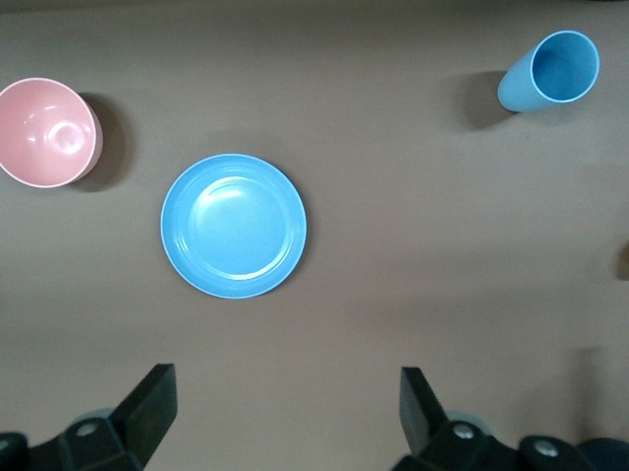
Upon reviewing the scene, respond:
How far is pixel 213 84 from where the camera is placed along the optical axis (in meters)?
0.526

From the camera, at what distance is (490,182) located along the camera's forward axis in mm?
542

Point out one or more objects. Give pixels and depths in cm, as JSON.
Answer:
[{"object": "plate", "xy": [233, 225], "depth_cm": 54.1}]

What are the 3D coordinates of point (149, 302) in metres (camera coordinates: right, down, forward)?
(-0.242, 0.099, 0.558)

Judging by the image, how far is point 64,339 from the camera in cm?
56.3

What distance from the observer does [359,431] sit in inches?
22.85

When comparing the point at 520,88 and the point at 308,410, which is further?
the point at 308,410

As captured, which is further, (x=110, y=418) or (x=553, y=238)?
(x=553, y=238)

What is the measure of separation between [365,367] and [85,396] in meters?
0.425

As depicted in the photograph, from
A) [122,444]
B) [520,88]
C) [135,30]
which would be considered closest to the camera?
[122,444]

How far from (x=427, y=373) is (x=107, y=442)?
54.3 centimetres

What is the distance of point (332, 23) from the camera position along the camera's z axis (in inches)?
20.41

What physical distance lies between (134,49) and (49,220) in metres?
0.269

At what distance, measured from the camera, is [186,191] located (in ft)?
1.730

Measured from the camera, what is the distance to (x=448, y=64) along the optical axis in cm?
52.5

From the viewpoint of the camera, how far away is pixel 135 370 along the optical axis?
56.9 centimetres

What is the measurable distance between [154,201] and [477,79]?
1.594 feet

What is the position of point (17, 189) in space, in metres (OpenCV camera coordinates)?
(-0.423, -0.065, 0.540)
